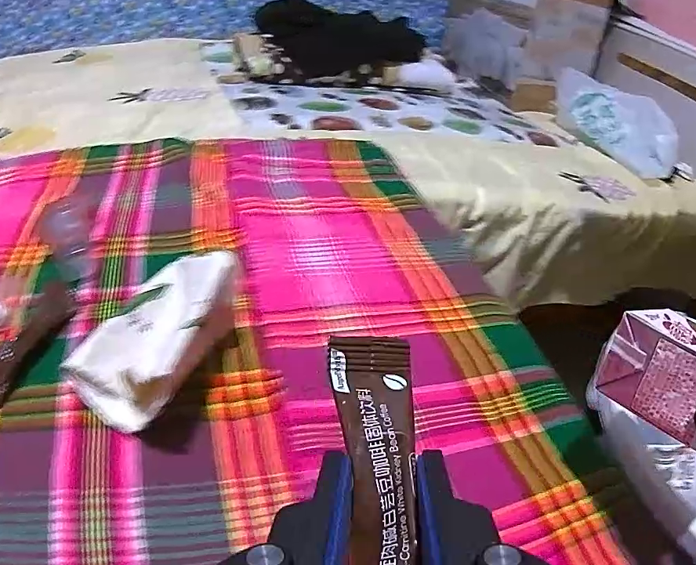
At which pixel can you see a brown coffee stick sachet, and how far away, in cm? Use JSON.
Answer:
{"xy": [375, 457], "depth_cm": 11.0}

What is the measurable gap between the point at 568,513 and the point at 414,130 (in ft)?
2.508

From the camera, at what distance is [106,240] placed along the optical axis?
304 millimetres

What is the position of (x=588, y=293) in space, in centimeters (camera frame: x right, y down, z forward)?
(42.8, 1.2, 79.0)

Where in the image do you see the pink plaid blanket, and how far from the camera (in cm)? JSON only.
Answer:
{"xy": [1, 496], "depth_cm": 15.0}

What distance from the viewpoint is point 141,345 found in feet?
0.690

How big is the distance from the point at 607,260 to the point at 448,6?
40.49 inches

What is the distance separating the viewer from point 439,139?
820 millimetres

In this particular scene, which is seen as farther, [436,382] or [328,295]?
[328,295]

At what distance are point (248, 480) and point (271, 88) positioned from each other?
0.938 meters

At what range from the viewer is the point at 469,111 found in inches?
41.77

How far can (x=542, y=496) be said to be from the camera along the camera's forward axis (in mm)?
192

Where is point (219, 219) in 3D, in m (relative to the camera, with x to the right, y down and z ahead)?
(-0.093, -0.047, 0.340)

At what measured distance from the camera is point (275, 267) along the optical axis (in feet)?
0.991

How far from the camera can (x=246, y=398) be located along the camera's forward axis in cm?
21.7

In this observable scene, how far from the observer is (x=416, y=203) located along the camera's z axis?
40.8 centimetres

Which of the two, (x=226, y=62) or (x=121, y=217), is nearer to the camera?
(x=121, y=217)

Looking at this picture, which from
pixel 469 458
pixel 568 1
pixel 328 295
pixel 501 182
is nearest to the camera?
pixel 469 458

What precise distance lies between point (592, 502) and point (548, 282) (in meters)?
0.601

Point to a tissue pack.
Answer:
(154, 339)
